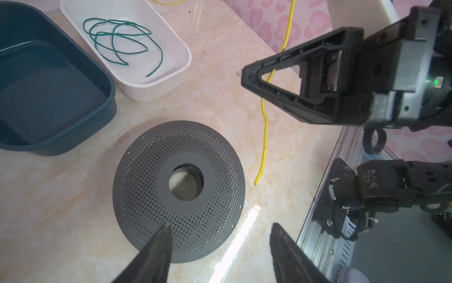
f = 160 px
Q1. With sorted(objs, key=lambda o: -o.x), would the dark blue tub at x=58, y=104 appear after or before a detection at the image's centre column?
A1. After.

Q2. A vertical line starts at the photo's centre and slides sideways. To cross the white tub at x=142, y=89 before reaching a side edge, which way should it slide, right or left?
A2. Left.

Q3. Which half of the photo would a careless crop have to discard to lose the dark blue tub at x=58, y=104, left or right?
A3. Left.

